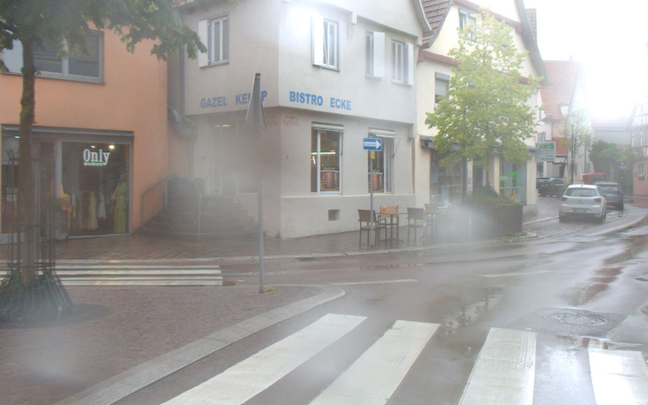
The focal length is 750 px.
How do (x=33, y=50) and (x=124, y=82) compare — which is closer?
(x=33, y=50)

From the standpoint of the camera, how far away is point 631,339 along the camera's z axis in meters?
8.02

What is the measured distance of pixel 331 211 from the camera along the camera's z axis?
887 inches

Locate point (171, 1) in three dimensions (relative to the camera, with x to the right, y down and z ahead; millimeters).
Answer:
(-1567, -1979, 7727)

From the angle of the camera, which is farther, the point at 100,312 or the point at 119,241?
the point at 119,241

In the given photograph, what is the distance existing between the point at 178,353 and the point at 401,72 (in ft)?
65.1

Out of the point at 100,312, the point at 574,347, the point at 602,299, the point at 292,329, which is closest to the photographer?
the point at 574,347

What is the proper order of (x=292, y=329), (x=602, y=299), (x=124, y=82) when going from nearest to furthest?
(x=292, y=329) → (x=602, y=299) → (x=124, y=82)

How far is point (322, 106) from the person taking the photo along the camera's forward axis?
849 inches

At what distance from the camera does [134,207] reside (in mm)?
21783

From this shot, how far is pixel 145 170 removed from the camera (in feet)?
71.8

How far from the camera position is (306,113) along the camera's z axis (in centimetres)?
2141

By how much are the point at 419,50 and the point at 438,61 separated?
89.6 inches

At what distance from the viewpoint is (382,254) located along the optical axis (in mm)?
17895

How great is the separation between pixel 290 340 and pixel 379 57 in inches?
674

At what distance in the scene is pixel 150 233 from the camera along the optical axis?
69.6 ft

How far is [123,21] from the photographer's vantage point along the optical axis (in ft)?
29.4

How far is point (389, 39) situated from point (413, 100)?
2.39 metres

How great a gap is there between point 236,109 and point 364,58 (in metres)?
4.57

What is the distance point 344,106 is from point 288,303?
13.4 metres

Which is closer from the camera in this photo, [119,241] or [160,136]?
[119,241]

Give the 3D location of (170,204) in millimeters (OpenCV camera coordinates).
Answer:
(-4581, 57, 22536)

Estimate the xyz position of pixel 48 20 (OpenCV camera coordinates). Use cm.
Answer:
(-268, -169, 732)
